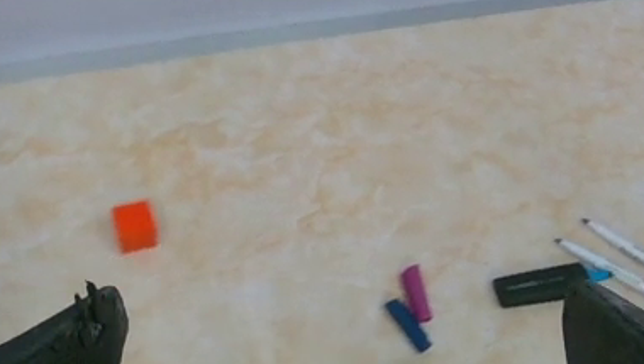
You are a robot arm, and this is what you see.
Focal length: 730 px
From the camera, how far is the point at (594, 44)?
approx. 72.3 cm

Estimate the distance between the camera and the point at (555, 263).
approx. 56.9 cm

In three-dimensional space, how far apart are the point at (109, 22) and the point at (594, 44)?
approx. 46.0 cm

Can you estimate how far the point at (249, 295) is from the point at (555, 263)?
approx. 24.2 cm

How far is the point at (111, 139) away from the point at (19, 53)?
approx. 10.6 cm

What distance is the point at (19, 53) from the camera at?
approx. 57.8 cm

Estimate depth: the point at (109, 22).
approx. 59.0 cm

